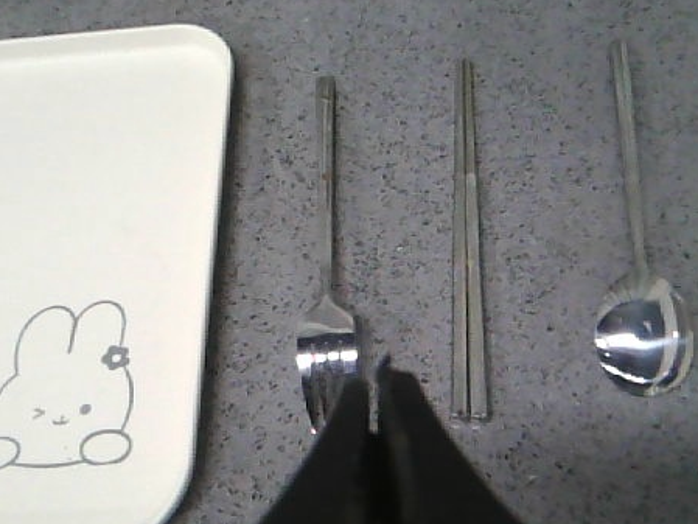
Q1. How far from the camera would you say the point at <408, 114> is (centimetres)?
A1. 37.7 centimetres

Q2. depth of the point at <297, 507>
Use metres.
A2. 0.080 metres

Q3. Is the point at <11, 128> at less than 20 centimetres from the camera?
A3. no

